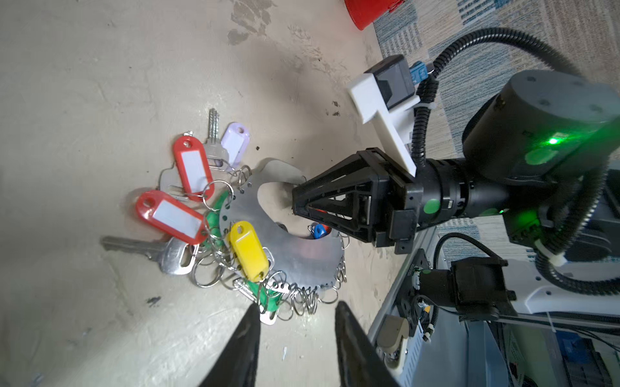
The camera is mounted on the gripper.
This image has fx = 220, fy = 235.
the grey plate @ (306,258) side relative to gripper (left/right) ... right
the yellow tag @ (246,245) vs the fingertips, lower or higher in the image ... higher
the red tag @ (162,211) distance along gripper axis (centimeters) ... 6.0
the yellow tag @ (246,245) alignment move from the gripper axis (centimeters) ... left: 3.9 / down: 2.9
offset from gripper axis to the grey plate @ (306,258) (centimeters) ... right: 1.2 / down: 8.1
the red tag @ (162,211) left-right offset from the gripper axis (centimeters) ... left: 8.7
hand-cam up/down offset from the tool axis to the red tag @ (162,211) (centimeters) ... up: 1.0
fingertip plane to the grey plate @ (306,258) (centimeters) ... 11.4
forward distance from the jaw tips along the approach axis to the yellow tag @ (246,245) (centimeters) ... 7.4
